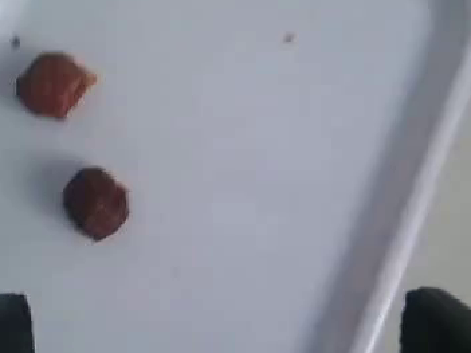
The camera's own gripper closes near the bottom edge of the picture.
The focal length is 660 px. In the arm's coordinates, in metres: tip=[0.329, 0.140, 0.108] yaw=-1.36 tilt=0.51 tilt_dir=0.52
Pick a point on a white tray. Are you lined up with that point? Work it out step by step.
White tray: at (205, 336)
Spot straight below the gripper: (265, 290)
Error right in the image: about -0.021 m
Error up in the image: about -0.017 m
Image right, in the arm's axes = (cos(yaw), sin(yaw)) = (cos(-1.36), sin(-1.36)) = (0.209, -0.978)
Image up, in the arm's axes = (-sin(yaw), cos(yaw)) = (0.978, 0.209)
Move = error right * image right + error up * image up = -0.021 * (0.209, -0.978) + (-0.017) * (0.978, 0.209) = (-0.021, 0.017) m
New position = tip + move = (0.329, 0.140) + (-0.021, 0.017) = (0.308, 0.157) m
Distance to move = sqrt((-0.021)^2 + 0.017^2) = 0.027 m
Lined up (within 0.02 m)? 0.027 >= 0.02, so no
